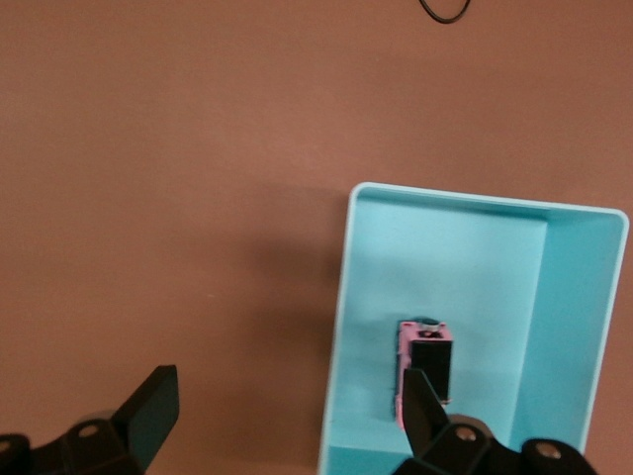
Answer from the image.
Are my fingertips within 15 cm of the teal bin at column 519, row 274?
No.
